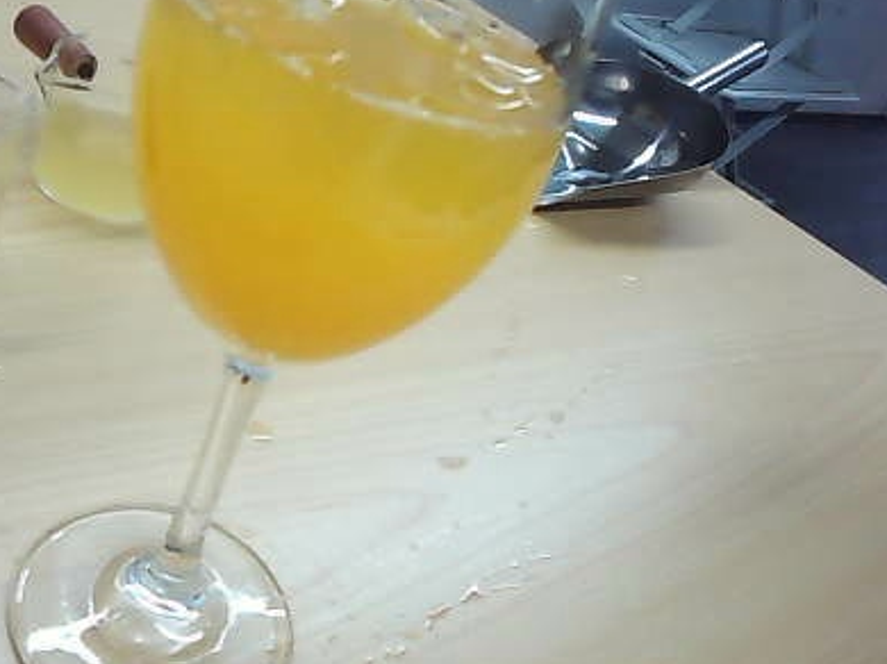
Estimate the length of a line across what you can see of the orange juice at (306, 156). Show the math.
Physical size ≈ 7.0 cm
Endpoints: (138, 125), (534, 199)
Size in pixels = √((534 - 138)² + (199 - 125)²) = 403 px
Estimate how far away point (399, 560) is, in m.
0.314
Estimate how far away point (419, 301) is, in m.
0.186
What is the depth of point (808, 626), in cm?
35.2
